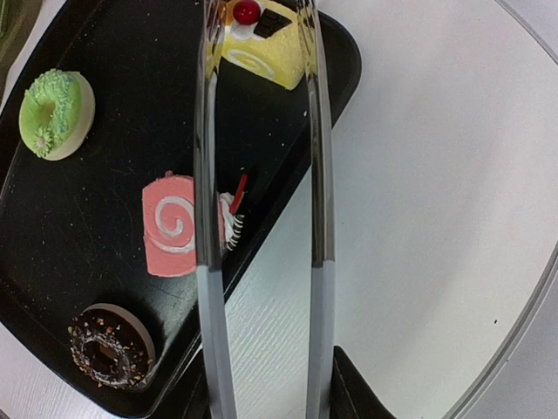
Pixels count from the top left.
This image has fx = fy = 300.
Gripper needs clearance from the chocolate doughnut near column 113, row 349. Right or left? right
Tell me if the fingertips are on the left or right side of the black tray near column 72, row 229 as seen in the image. right
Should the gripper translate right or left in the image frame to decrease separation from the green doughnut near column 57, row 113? left
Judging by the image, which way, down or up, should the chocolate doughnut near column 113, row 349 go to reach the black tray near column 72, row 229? up
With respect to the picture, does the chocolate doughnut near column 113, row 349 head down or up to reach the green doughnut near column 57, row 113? up
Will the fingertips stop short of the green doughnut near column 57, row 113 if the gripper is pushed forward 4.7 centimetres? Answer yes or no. Yes
